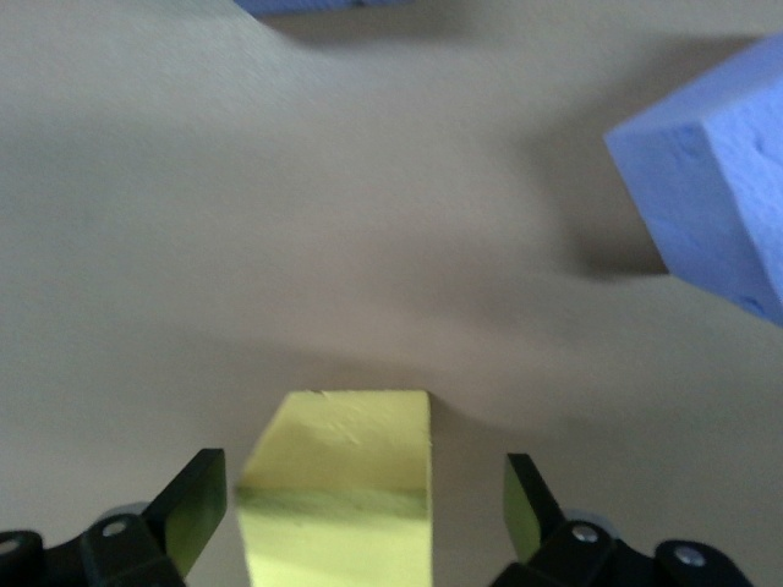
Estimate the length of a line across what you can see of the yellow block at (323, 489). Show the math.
Actual size ≈ 5.7 cm
Opposite edges: (237, 489), (430, 489)
Size in the image = 430 - 237 = 193 px
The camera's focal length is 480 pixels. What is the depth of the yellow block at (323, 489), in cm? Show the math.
Depth = focal length × actual size / size in the image = 480 × 5.7 / 193 = 14.2 cm
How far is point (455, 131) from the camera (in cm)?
16.5
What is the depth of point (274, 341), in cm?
19.4
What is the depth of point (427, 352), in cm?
19.0
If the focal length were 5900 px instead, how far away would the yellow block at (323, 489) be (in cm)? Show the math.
Depth = focal length × actual size / size in the image = 5900 × 5.7 / 193 = 174.2 cm
